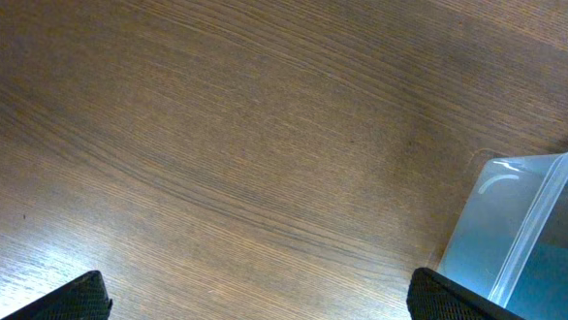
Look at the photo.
How far in front of the end effector tip, along its axis, is the container at pixel (507, 255)?
Answer:
Estimated 9.3 cm.
Left or right: which way must the jaws travel to line up with the container at pixel (507, 255)?
Answer:
Confirmed: right.
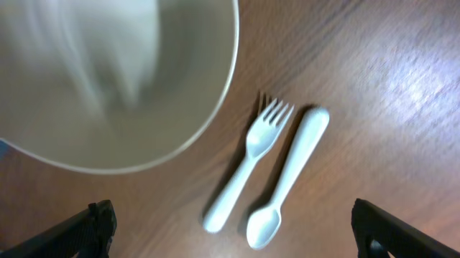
How far in front of the end effector tip, along its axis, is the fork at pixel (266, 129)?
Answer:
Estimated 10.9 cm.
Left or right: which way must the jaws travel to line up with the fork at pixel (266, 129)?
Answer:
Confirmed: right.
